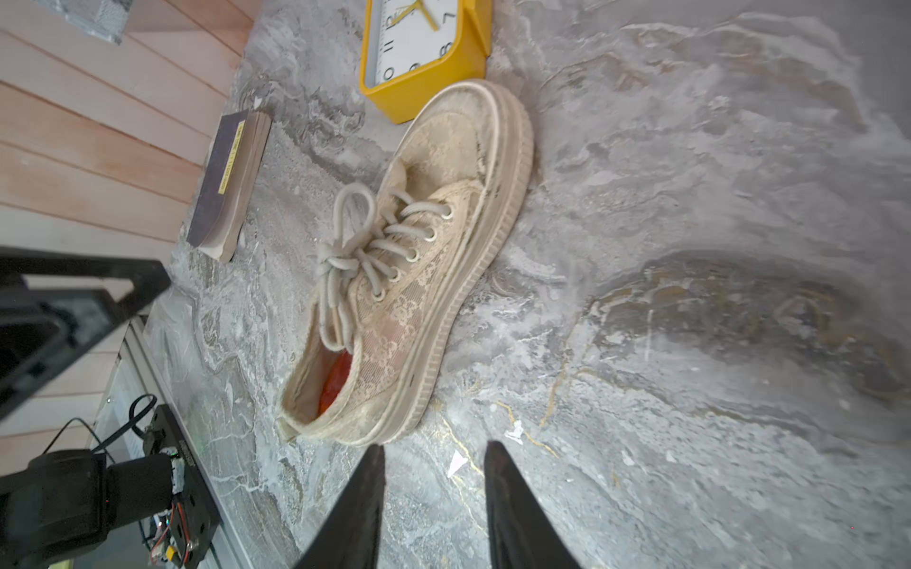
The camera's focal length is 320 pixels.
What distance is the shoelace at (343, 257) from the camera at?
[A] 9.5 centimetres
[B] 18.4 centimetres
[C] 35.4 centimetres
B
how far do the fingers have to go forward to get to the yellow clock at (425, 48)
[A] 51.6 centimetres
[B] 23.5 centimetres
[C] 4.9 centimetres
[D] 10.7 centimetres
B
From the wrist cam's point of view, where is the yellow clock at (425, 48) relative to the gripper's aim, horizontally and vertically?
[A] left 1.2 centimetres, down 12.8 centimetres
[B] left 1.2 centimetres, up 12.8 centimetres
B
hmm, the shoelace at (343, 257)... left of my hand or right?
[A] left
[B] right
A
